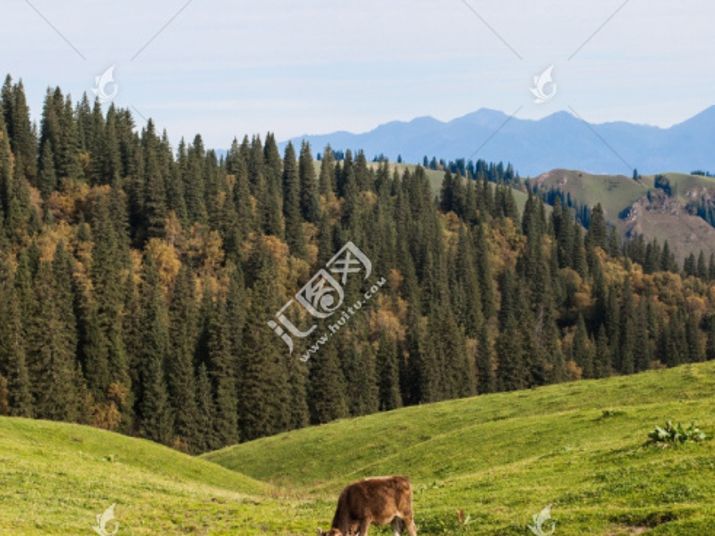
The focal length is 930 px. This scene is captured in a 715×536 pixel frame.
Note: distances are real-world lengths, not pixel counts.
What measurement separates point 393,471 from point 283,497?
27.9 feet

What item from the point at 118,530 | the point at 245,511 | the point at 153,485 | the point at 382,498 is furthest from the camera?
the point at 153,485

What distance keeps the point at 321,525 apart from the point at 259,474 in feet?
140

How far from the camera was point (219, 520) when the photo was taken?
34.7 m

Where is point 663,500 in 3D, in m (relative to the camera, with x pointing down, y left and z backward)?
(7.76, -10.17, -30.93)

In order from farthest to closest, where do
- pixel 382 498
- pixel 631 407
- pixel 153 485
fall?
pixel 631 407, pixel 153 485, pixel 382 498

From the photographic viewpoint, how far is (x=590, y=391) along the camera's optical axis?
73.7 metres

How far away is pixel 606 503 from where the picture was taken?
3186 cm

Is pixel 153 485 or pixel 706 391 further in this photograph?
pixel 706 391

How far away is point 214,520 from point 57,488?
351 inches

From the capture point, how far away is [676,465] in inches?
1375

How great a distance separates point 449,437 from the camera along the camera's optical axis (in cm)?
6455

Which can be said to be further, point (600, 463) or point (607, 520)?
point (600, 463)

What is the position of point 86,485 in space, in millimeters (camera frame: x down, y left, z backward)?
(9849, 12233, -41051)

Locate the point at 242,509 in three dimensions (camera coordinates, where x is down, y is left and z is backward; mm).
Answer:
(9983, 4761, -37766)

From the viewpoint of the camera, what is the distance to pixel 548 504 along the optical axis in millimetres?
33117

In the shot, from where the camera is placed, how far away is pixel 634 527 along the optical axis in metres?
28.6

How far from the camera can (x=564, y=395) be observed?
74217 millimetres

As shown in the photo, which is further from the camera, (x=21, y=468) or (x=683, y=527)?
(x=21, y=468)

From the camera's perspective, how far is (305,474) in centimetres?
7154

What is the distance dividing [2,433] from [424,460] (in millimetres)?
26244

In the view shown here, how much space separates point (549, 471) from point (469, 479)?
4.06 metres

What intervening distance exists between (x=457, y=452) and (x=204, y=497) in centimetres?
2156
